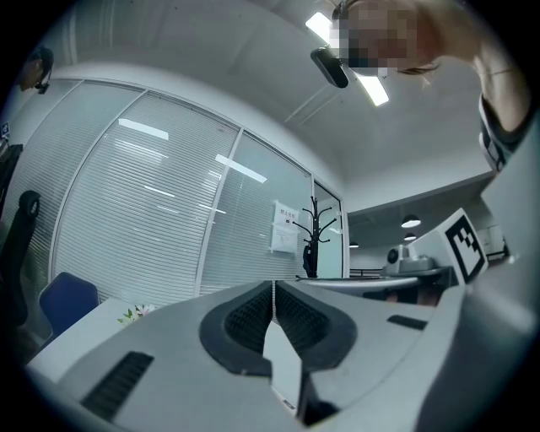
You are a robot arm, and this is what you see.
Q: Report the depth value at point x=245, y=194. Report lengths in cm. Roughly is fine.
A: approx. 101 centimeters
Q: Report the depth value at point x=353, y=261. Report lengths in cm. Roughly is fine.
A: approx. 505 centimeters
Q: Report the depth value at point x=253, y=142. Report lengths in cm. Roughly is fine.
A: approx. 118 centimeters
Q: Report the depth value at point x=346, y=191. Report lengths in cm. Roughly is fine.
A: approx. 220 centimeters
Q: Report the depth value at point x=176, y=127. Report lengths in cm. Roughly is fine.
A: approx. 75 centimeters
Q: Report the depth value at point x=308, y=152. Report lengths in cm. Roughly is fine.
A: approx. 173 centimeters
